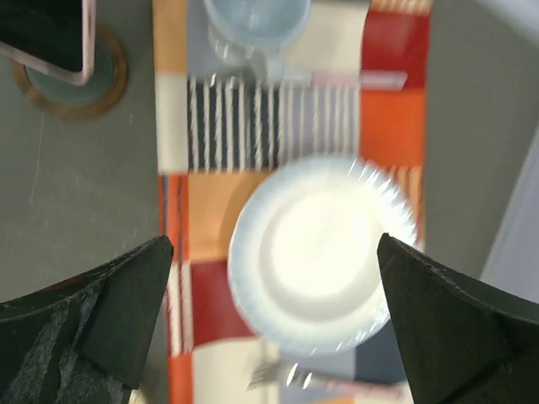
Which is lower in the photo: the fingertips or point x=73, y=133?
the fingertips

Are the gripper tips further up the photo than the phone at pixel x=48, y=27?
no

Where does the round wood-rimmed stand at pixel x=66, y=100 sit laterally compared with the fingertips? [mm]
left 193 mm

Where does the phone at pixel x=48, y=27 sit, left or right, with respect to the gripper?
left

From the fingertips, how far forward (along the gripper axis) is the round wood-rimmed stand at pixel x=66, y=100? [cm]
18.5 cm

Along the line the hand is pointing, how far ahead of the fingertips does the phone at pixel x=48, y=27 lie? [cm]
14.8 cm

